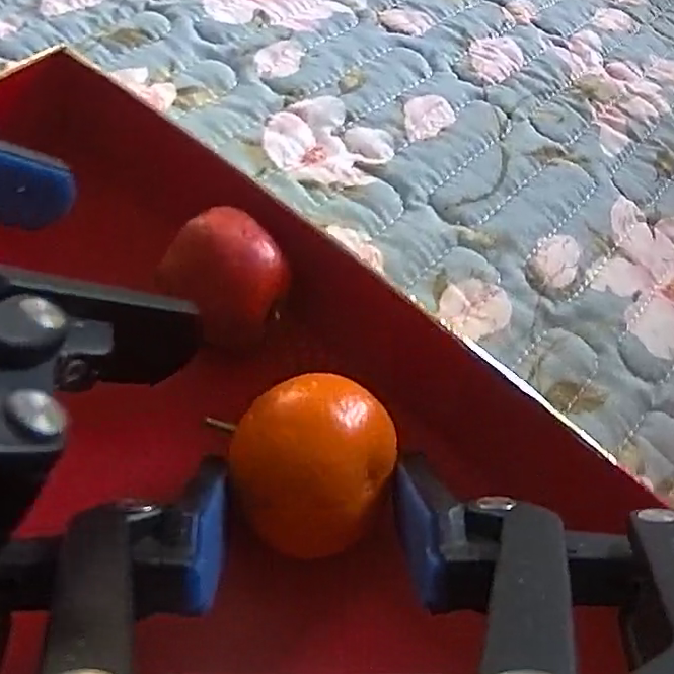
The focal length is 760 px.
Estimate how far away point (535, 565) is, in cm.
8.1
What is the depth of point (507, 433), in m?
0.17
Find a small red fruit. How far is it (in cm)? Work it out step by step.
Location: (225, 264)
Opposite edges: (182, 226), (268, 321)
Size in pixels = √((268 − 182)² + (321 − 226)²) = 128 px
Physical size ≈ 3.1 cm
Distance = focal length × physical size ÷ size in pixels = 760 × 3.1 ÷ 128 = 18.4 cm
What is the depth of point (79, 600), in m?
0.07
